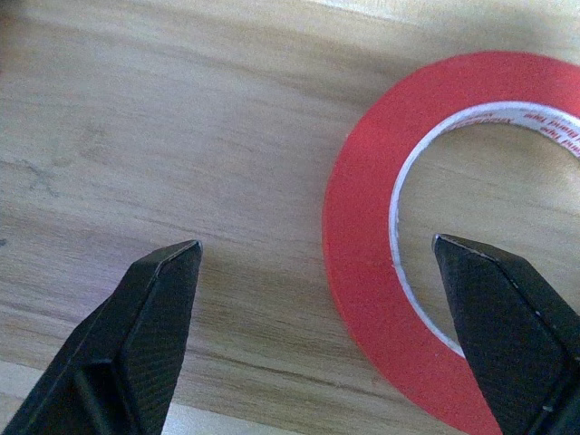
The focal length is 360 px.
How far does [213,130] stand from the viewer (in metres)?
0.115

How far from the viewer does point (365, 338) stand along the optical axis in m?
0.098

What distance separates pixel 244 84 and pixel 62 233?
0.242 feet

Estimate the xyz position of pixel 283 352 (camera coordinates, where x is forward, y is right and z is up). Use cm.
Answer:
(10.4, -0.1, -4.0)

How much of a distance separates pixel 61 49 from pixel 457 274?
13.9 cm

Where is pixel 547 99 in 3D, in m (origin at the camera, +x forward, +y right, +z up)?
(0.113, 0.084, 0.037)

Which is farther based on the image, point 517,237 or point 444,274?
point 517,237

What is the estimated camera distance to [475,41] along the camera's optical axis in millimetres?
124

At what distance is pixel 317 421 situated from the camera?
101 mm

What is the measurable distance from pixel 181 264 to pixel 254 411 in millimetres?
50

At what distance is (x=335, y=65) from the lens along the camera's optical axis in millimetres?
121

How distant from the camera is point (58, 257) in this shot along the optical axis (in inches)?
4.17

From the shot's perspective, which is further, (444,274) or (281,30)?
(281,30)

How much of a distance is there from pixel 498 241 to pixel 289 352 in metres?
0.075

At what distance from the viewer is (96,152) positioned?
0.368 feet

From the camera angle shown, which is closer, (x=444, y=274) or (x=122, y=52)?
(x=444, y=274)

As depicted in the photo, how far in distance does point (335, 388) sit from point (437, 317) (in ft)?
0.121

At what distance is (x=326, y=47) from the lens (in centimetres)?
12.2

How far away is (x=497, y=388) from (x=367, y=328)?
3.4 centimetres

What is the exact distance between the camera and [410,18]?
0.413 ft

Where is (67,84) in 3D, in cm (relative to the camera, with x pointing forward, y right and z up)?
(11.5, -7.1, 4.3)
